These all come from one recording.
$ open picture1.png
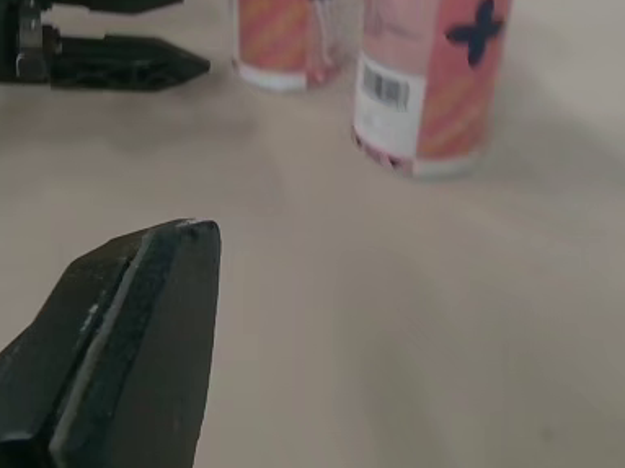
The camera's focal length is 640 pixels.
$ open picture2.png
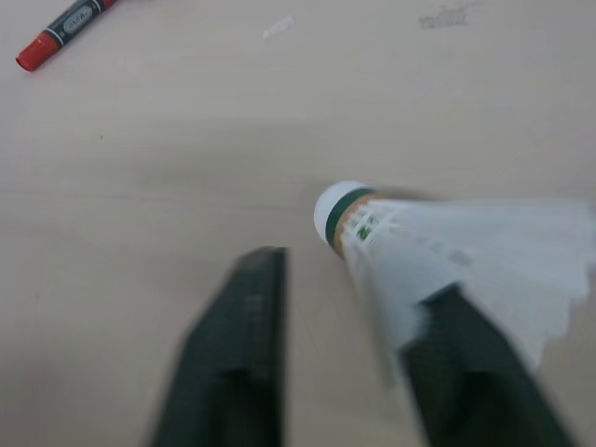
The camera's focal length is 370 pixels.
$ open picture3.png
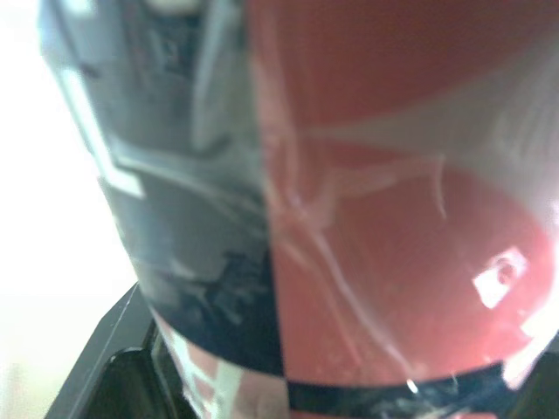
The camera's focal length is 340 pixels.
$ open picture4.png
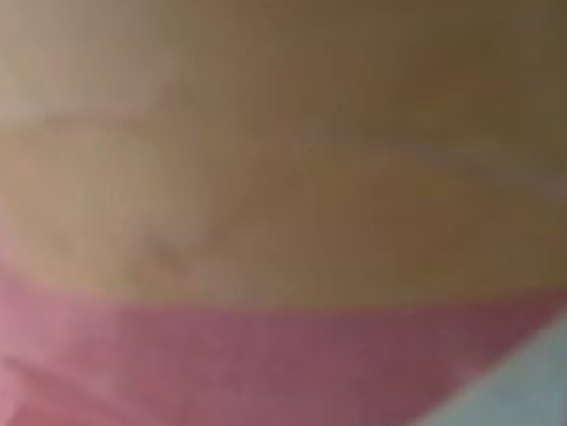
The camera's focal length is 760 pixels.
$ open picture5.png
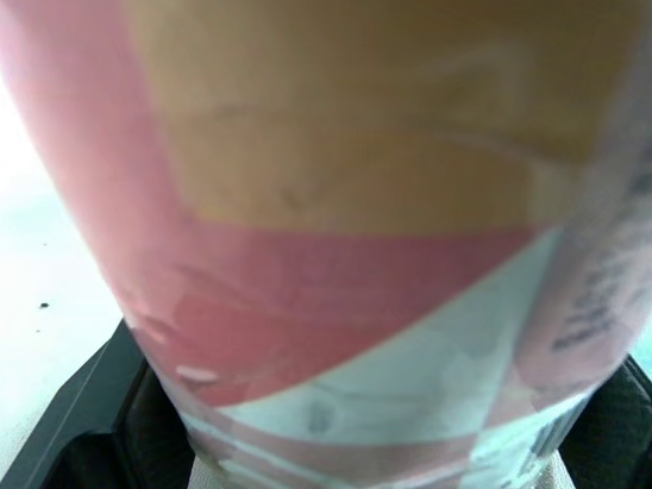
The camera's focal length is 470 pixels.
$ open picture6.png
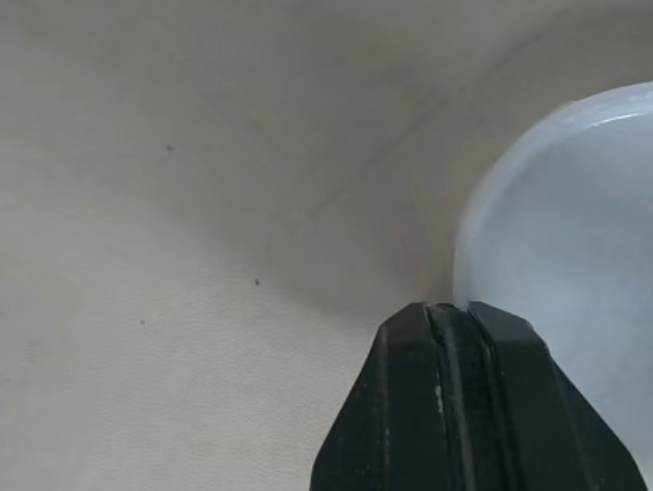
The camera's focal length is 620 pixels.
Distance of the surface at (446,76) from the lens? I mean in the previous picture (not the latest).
4.4 cm.
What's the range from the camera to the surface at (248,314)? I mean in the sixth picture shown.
11.1 cm.
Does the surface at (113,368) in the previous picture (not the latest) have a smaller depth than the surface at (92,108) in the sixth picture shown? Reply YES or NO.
YES.
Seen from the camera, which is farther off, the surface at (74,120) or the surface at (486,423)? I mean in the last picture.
The surface at (74,120).
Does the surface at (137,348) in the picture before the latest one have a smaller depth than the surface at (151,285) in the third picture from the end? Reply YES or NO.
NO.
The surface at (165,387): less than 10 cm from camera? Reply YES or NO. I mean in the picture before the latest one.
YES.
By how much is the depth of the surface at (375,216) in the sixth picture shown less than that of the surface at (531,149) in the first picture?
21.4 cm.
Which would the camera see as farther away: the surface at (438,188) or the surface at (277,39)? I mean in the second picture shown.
The surface at (277,39).
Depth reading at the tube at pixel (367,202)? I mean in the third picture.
4.9 cm.
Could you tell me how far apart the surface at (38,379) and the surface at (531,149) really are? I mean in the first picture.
29.8 cm.
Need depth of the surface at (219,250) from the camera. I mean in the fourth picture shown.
4.5 cm.
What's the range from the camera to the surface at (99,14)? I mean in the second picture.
30.8 cm.
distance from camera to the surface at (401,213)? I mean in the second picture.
11.2 cm.
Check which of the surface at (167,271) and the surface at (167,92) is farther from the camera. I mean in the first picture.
The surface at (167,92).
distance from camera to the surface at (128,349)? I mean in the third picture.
6.1 cm.
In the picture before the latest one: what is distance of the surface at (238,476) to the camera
6.7 cm.
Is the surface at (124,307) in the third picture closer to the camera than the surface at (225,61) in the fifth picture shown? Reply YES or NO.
NO.
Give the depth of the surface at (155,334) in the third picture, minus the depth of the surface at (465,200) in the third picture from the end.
2.2 cm.
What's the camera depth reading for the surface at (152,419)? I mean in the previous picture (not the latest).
6.7 cm.
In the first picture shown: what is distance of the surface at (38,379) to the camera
6.1 cm.
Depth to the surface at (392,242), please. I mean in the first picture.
26.8 cm.
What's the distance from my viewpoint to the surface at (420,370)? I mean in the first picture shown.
21.7 cm.
